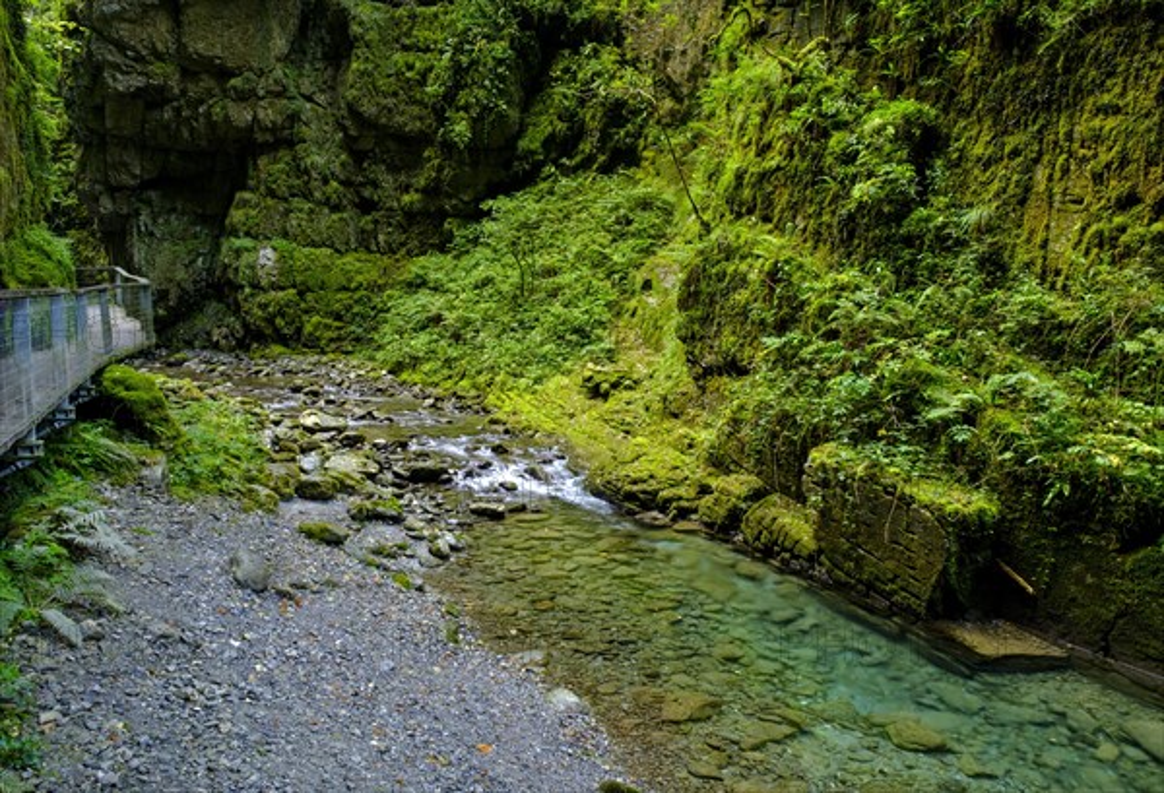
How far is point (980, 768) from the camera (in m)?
6.047
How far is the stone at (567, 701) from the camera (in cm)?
673.6
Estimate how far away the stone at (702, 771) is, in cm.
593.8
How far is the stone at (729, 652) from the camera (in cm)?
784.0
